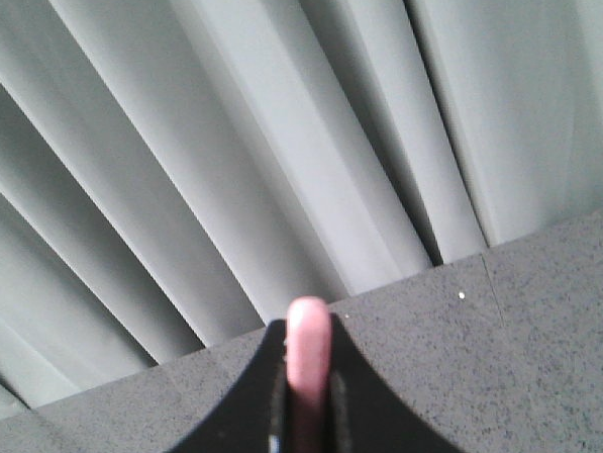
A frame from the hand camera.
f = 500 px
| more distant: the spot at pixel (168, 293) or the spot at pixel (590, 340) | the spot at pixel (168, 293) |
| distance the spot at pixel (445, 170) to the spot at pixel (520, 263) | 3.8in |
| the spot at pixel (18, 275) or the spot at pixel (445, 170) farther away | the spot at pixel (18, 275) |
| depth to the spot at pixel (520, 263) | 16.2in |
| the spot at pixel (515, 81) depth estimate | 15.5in |
